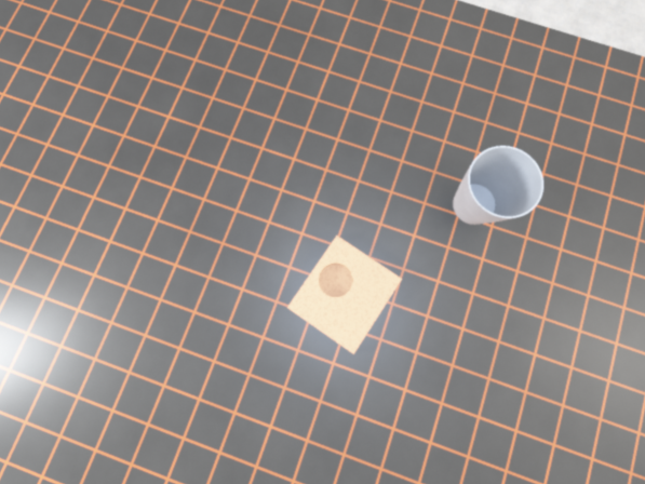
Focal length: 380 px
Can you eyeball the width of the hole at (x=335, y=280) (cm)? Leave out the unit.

3.3

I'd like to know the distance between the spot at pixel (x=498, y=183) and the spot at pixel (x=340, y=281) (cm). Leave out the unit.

18.3

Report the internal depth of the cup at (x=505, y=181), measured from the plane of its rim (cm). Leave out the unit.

7.3

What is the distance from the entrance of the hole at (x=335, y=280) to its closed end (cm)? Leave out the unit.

1.0

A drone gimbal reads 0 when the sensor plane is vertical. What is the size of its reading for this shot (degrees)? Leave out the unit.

81

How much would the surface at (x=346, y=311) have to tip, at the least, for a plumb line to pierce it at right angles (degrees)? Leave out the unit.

0

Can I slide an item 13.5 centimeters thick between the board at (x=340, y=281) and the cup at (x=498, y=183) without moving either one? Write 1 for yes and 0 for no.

0

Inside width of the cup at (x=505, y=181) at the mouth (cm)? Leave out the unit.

6.1

